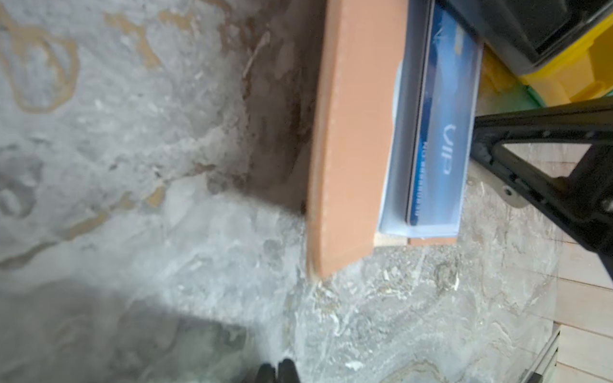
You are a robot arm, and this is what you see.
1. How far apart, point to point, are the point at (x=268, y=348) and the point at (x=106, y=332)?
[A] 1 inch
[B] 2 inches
[B]
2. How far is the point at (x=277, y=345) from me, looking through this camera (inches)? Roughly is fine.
4 inches.
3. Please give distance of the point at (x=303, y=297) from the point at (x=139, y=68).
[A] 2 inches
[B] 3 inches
[B]
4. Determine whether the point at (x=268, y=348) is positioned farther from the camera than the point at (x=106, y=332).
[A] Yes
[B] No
[A]
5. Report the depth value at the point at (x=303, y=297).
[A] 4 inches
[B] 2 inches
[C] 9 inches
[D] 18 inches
[A]
